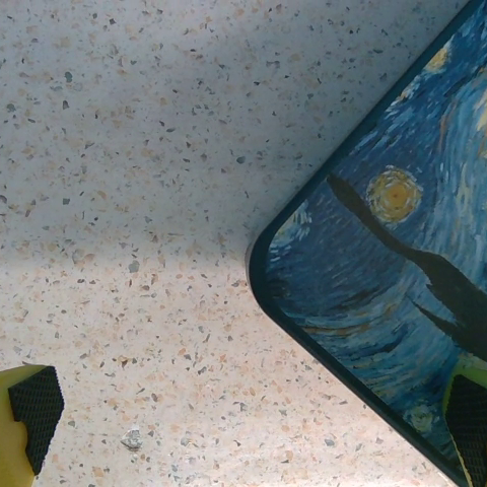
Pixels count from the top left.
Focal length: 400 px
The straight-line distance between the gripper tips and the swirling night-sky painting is 10.5 cm.
